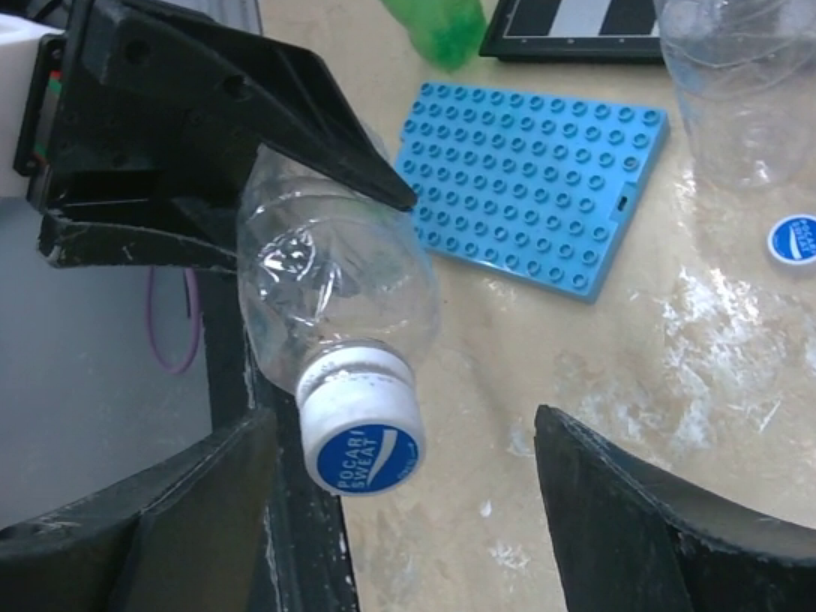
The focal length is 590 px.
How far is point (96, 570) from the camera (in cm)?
6.5
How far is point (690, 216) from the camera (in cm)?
35.5
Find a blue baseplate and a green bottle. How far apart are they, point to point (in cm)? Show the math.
Blue baseplate: pixel (527, 182), depth ≈ 39.4 cm
Green bottle: pixel (441, 17), depth ≈ 42.6 cm
Offset across the image ≈ 14.1 cm
Depth offset = 42.6 - 39.4 = 3.2 cm
Distance = √(offset across the image² + depth offset²) = √(14.1² + 3.2²) = 14.5 cm
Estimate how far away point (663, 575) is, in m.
0.07
